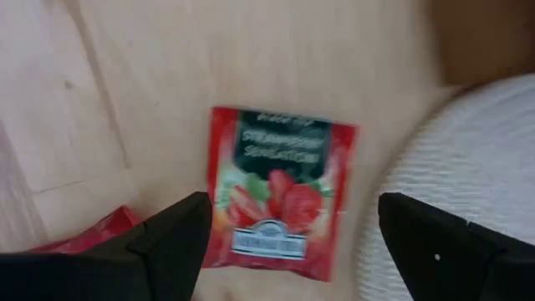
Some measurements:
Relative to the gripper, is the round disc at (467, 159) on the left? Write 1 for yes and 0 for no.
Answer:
0
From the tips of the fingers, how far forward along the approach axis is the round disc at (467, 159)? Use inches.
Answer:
roughly 0.9 in
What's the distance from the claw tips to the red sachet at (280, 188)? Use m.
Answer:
roughly 0.015 m
